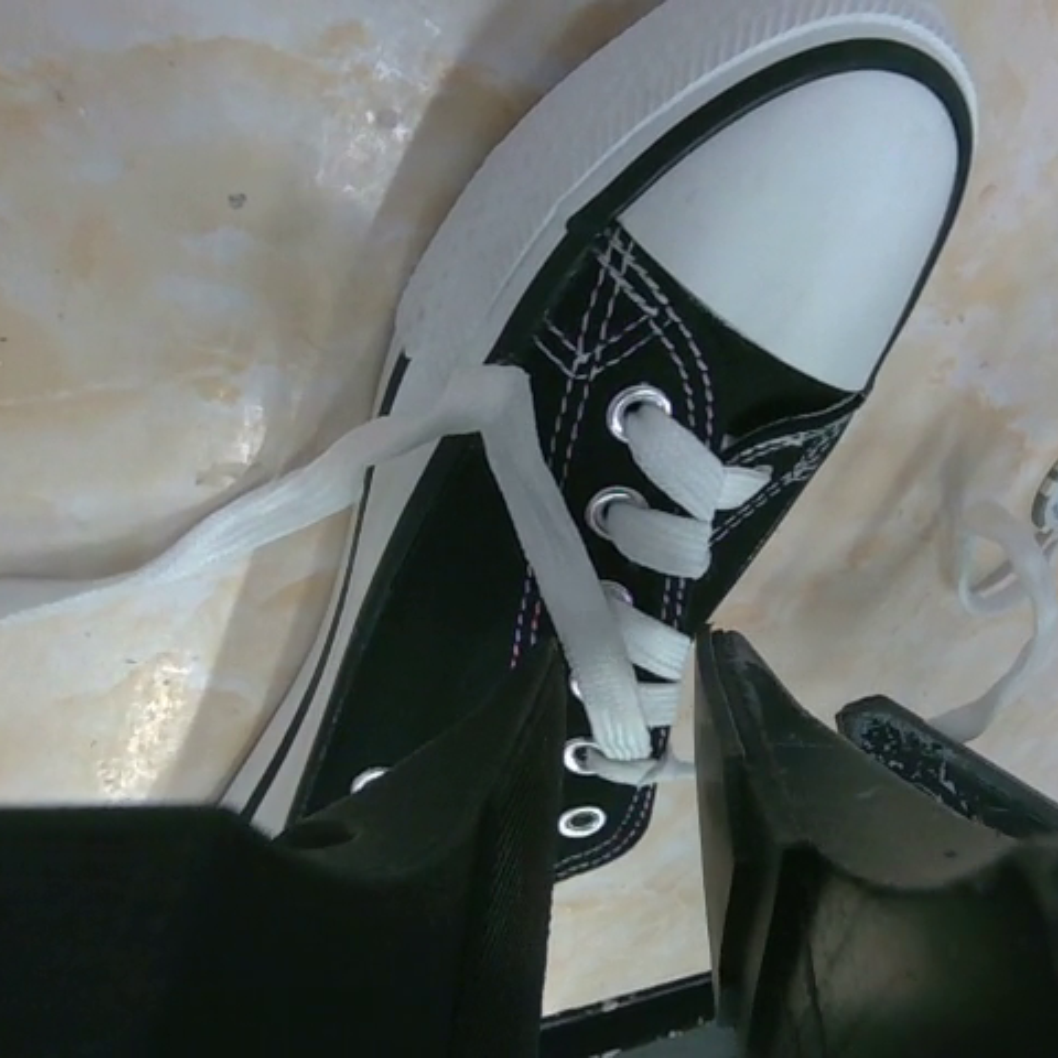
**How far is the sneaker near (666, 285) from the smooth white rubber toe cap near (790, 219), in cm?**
around 2.1 cm

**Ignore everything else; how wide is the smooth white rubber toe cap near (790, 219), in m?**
around 0.043 m

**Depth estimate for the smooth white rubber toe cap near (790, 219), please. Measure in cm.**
around 13.6 cm

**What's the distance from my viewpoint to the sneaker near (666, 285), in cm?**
around 13.1 cm

